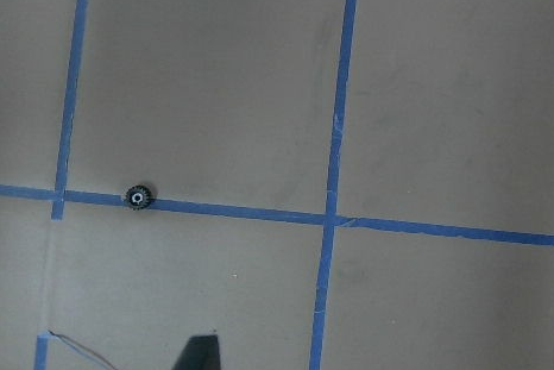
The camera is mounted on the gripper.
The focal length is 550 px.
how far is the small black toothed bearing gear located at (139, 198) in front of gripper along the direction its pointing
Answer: Around 33 cm forward.
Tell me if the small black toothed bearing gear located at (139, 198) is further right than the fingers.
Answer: no
